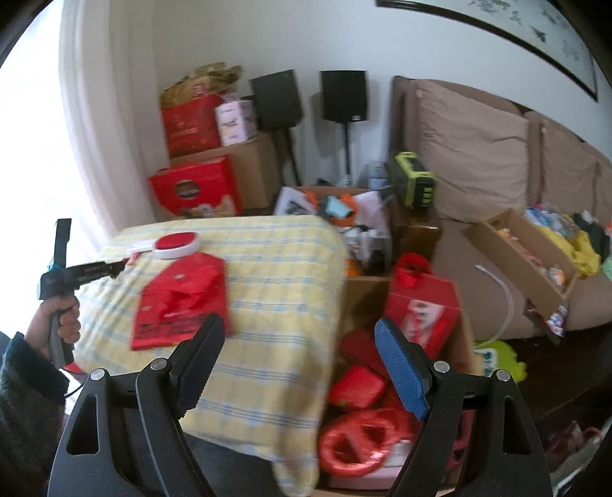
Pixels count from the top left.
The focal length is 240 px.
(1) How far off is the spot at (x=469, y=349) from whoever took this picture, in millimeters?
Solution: 278 mm.
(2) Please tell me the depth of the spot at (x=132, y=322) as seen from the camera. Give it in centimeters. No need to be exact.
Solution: 29 cm.
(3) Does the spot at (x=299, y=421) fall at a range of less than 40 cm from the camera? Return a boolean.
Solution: True
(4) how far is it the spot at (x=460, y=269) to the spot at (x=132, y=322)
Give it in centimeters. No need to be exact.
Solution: 74 cm.
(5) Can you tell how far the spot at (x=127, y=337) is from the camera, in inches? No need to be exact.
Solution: 10 in.
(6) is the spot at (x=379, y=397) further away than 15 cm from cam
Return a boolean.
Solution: True
